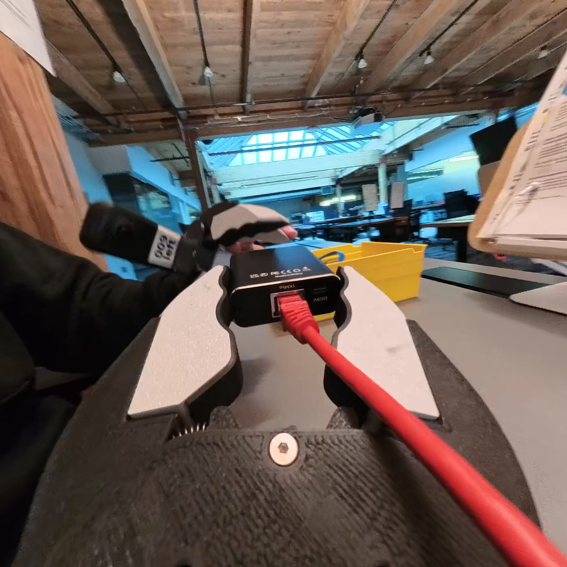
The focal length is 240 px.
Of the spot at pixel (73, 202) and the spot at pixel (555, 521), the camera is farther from the spot at pixel (73, 202).
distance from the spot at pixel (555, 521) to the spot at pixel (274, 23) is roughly 460.7 cm
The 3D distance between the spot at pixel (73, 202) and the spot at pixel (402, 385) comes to 100.5 cm.
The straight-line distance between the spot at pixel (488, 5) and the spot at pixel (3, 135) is 570.4 cm.
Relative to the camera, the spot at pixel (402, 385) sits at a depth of 6.7 cm.
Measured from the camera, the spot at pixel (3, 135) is 60.2 cm away.
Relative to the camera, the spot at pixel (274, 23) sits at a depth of 309.5 cm.
